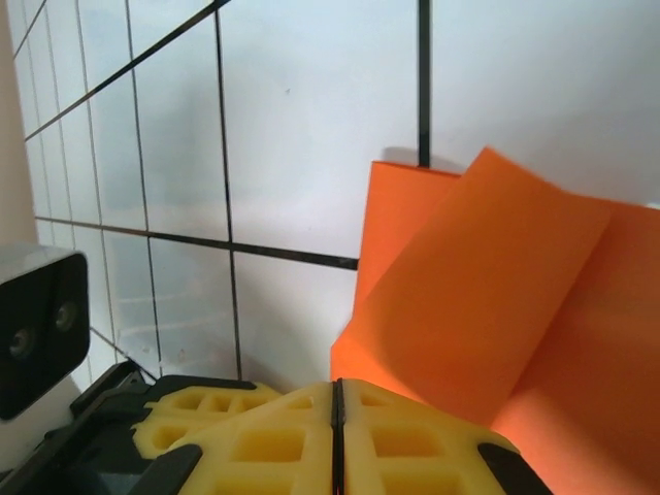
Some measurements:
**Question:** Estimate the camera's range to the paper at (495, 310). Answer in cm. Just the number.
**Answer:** 9.2

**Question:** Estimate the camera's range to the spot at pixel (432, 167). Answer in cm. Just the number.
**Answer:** 10.4

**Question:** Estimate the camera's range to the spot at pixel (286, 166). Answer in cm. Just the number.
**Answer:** 14.6

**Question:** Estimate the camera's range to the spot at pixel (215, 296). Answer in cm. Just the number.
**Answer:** 19.8

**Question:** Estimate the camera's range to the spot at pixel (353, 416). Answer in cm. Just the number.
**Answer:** 7.2

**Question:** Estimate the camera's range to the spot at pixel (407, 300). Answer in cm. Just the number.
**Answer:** 11.0

